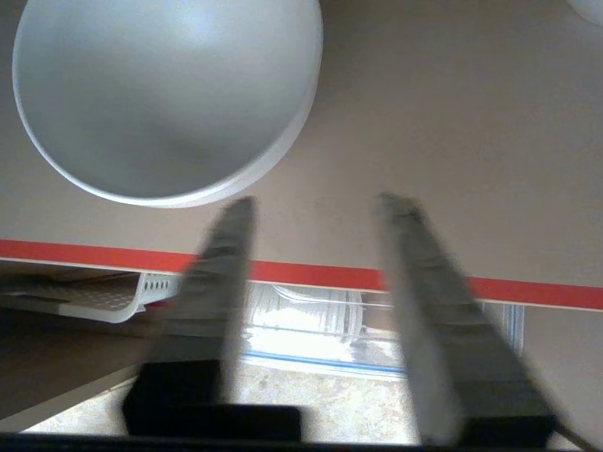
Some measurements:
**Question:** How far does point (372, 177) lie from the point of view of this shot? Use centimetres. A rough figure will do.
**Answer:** 20 centimeters

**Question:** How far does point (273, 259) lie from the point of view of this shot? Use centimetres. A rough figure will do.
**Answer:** 19 centimeters

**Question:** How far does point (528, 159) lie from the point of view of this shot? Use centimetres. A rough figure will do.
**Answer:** 19 centimeters

